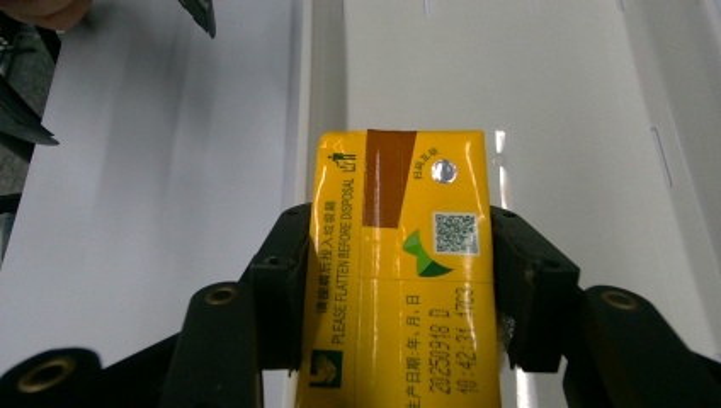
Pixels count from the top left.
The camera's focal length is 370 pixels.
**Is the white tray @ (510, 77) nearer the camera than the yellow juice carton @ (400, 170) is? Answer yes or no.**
No.

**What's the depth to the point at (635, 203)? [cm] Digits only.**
19.3

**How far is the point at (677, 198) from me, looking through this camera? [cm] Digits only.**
19.2

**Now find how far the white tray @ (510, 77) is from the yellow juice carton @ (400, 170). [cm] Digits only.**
17.9

